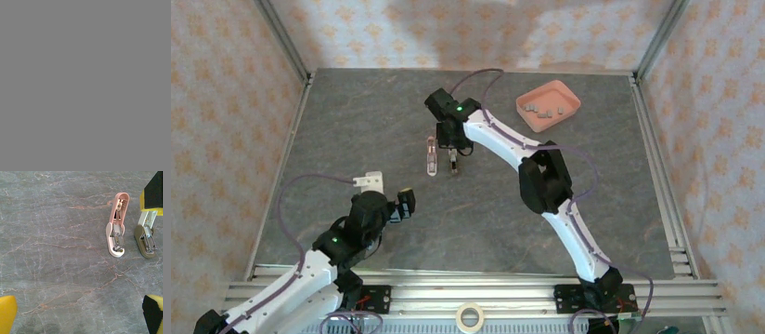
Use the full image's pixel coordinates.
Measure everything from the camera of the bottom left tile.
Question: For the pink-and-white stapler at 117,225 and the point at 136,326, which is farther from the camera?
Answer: The pink-and-white stapler at 117,225.

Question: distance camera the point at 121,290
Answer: 21.2 centimetres.

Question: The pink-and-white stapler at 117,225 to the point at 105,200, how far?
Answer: 10.1 centimetres.

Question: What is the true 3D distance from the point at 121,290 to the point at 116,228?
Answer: 11.1 centimetres.

